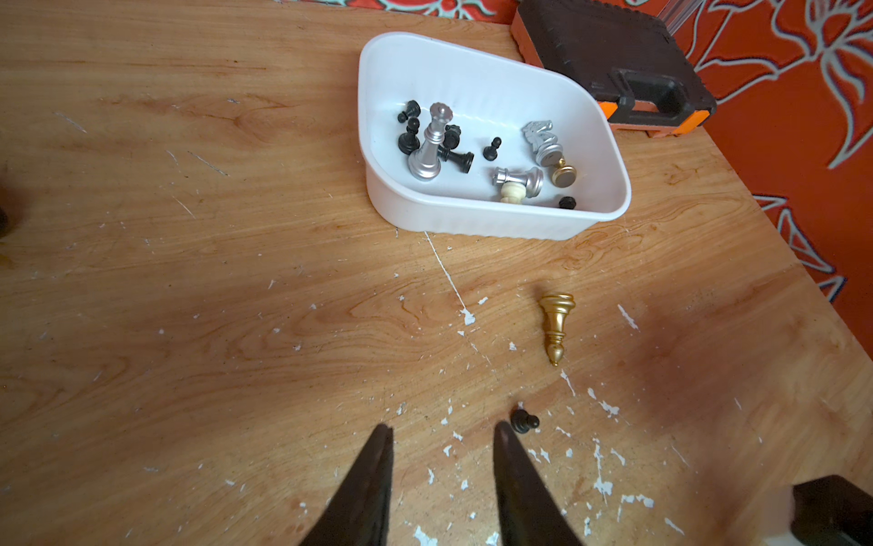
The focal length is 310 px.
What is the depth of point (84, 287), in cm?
18.4
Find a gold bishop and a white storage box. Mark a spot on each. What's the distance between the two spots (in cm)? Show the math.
Gold bishop: pixel (557, 326), depth ≈ 26.1 cm
White storage box: pixel (495, 222), depth ≈ 25.0 cm
Gap across the image ≈ 9.8 cm
Depth gap = 26.1 − 25.0 = 1.1 cm
Straight-line distance = √(gap across the image² + depth gap²) = √(9.8² + 1.1²) = 9.9 cm
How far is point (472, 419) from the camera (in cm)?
22.5
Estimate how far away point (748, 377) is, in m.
0.329
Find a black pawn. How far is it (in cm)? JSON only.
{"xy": [525, 420], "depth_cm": 22.5}
